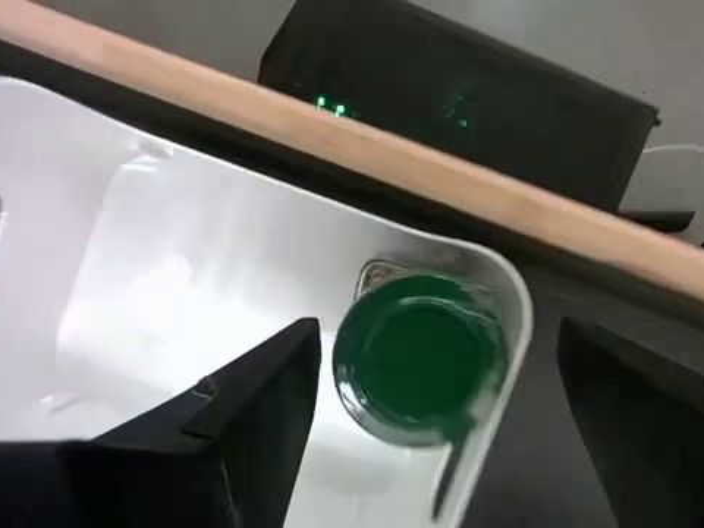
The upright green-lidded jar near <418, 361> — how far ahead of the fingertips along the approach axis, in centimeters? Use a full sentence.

For the fingertips to be even with the upright green-lidded jar near <418, 361>, the arm must advance 0.8 centimeters.

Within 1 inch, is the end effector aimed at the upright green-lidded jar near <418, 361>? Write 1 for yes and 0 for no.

1

